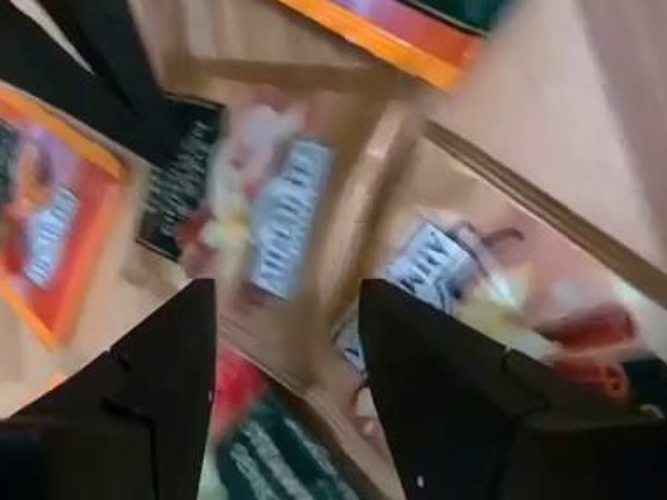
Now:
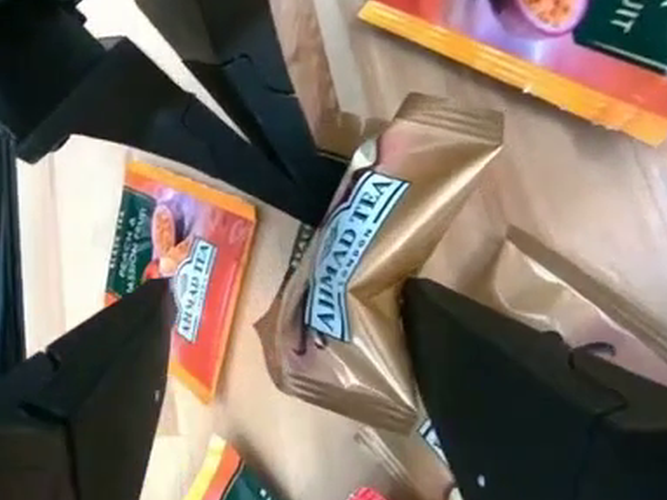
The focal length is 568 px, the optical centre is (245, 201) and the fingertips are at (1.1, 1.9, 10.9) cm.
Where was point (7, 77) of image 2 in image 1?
out of view
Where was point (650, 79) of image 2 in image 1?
[444, 32]
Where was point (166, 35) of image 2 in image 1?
out of view
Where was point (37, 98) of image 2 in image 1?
out of view
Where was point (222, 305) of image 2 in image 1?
[77, 252]
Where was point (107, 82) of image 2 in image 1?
out of view
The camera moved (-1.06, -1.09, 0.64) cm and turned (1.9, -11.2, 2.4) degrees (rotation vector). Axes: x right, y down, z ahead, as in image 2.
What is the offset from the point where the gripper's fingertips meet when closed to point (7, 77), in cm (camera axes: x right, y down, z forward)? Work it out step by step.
In image 1: out of view, so can't triangulate
Depth ≈ 10.4 cm
Right of the camera = (x − centre x) × depth / focal length = (7 − 245) × 10.4 / 568 = -4.4 cm
Down from the camera = (y − centre y) × depth / focal length = (77 − 201) × 10.4 / 568 = -2.3 cm
Offset = (right, down, depth) − fingertips = (-4.4, -2.3, 10.4) − (1.1, 1.9, 10.9) = (-5.5, -4.2, -0.5) cm
Is that point where the fingertips would close? no
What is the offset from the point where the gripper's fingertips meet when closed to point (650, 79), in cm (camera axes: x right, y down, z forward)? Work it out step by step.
In image 1: (444, 32)
Lens distortion: small
Corrected for the turn = (444, 32) rotated by (-1.9, 11.2, -2.4) degrees = (569, 26)
Shift in x = 569 − 650 = -81 px
Pixels from centre = 569 − 245 = 324 px
Depth = (focal length × move right − pixels from centre × move ahead) / shift = (568 × (-1.06) − 324 × 0.64) / (-81) = (-602.08 − 207.36) / (-81) = -809.44 / (-81) = 10.0 cm
Right of the camera = (x − centre x) × depth / focal length = (650 − 245) × 10.0 / 568 = 7.1 cm
Down from the camera = (y − centre y) × depth / focal length = (79 − 201) × 10.0 / 568 = -2.1 cm
Offset = (right, down, depth) − fingertips = (7.1, -2.1, 10.0) − (1.1, 1.9, 10.9) = (6.0, -4.0, -0.9) cm
Is that point where the fingertips would close? no
